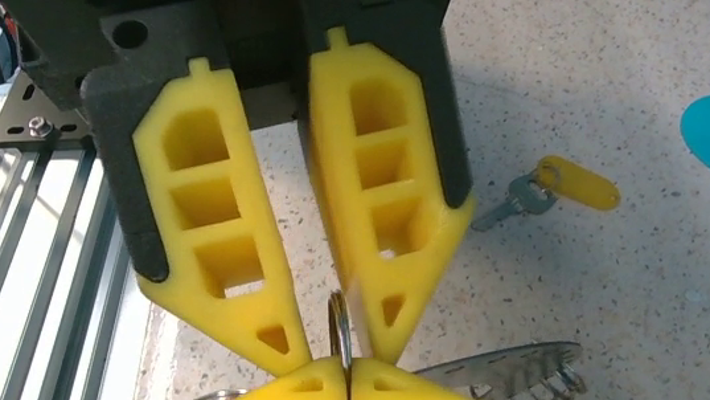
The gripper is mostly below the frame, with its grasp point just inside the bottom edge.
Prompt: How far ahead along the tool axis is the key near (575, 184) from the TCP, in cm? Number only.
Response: 20.5

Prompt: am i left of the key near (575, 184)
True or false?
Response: true

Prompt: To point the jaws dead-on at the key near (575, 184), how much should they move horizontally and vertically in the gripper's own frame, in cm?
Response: right: 13.3; down: 5.6

